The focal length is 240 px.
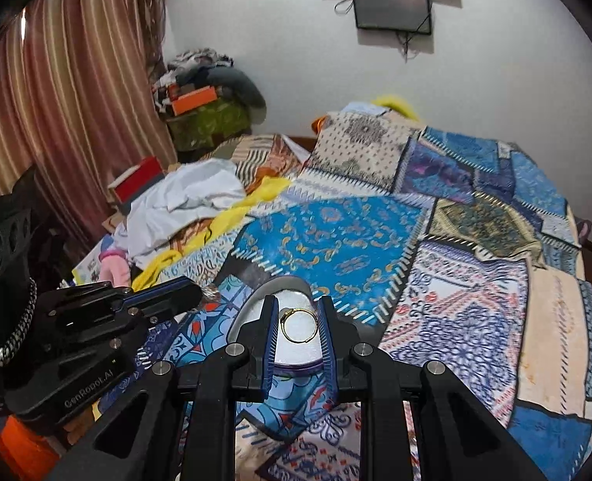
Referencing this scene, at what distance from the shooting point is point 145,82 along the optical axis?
119.7 cm

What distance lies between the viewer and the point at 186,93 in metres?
1.176

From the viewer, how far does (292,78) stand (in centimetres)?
130.1

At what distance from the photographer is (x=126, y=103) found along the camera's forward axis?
1.166 metres

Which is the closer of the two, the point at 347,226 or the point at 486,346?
the point at 486,346

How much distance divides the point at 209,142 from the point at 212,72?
0.477m

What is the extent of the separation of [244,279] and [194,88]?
1460mm

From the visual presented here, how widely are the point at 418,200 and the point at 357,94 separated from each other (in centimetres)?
114.1

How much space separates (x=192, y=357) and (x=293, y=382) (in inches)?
4.45

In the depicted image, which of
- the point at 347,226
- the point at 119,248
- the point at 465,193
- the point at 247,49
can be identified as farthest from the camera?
the point at 247,49

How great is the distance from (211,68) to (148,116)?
57.7 cm

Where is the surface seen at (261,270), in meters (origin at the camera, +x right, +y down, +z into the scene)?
(-0.043, 0.037, 0.291)

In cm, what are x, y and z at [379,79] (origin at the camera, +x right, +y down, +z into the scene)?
(47.2, -91.1, 107.8)

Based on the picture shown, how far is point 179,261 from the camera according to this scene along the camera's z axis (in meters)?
0.351

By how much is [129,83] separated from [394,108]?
1.779 meters

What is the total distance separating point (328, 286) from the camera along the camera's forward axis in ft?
0.913

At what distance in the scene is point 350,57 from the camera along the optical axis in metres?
1.051

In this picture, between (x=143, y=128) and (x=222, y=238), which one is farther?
(x=143, y=128)

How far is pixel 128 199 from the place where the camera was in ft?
3.028

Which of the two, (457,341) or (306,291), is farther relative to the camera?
(306,291)

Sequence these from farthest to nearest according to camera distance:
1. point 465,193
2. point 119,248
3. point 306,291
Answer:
1. point 119,248
2. point 465,193
3. point 306,291

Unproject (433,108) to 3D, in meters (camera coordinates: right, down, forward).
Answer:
(0.773, -0.745, 1.034)

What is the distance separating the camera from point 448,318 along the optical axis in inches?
8.01
